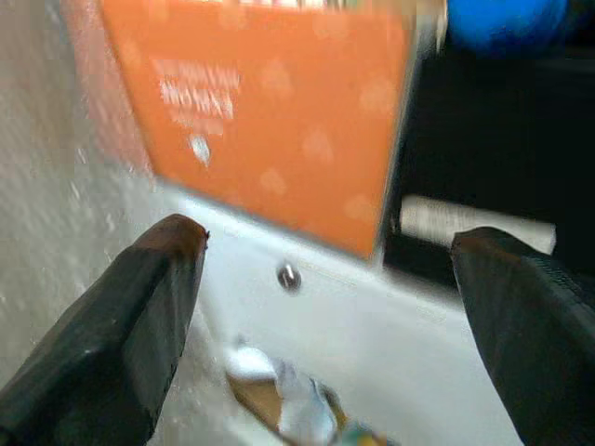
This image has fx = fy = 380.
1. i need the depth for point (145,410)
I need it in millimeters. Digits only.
66
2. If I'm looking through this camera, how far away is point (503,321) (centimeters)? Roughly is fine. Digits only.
8
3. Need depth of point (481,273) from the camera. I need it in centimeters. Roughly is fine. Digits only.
9
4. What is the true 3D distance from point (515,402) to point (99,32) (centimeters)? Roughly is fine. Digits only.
32
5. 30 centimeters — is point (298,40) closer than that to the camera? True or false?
True
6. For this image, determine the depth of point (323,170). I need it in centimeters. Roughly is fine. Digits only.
23
